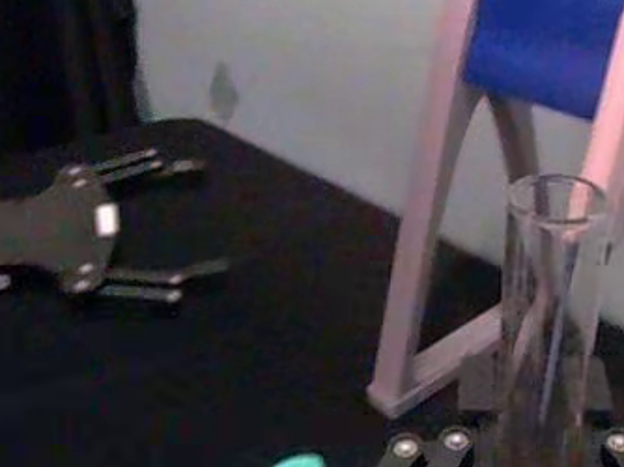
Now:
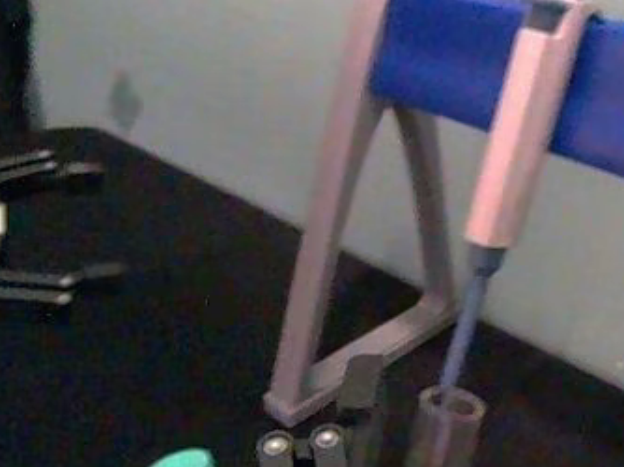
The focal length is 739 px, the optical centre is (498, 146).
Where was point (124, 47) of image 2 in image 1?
[223, 42]
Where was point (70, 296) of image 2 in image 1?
[179, 293]
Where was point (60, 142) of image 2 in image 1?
[165, 139]
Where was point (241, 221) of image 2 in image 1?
[340, 210]
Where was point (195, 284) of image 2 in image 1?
[297, 275]
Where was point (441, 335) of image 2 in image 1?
hidden
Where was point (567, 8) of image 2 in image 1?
out of view
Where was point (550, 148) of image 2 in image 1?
out of view
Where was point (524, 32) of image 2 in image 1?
out of view
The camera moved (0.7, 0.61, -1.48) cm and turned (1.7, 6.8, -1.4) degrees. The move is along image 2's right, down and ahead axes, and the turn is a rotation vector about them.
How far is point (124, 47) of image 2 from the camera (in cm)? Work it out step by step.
In image 1: (223, 42)
Lens distortion: small
With the camera's turn undone = (223, 42) rotated by (-1.7, -6.8, 1.4) degrees = (122, 51)
Shift in y = 51 - 47 = 4 px, too small to triangulate
Estimated depth ≈ 79.0 cm
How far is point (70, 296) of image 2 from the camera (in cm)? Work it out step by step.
In image 1: (179, 293)
Lens distortion: small
With the camera's turn undone = (179, 293) rotated by (-1.7, -6.8, 1.4) degrees = (62, 316)
Shift in y = 316 - 296 = 20 px
Pixels from centre = 316 - 146 = 170 px
Depth = (focal length * move down - pixels from centre * move ahead) / shift = (739 * 0.61 - 170 * (-1.48)) / 20 = (450.79 - (-251.6)) / 20 = 702.39 / 20 = 35.1 cm
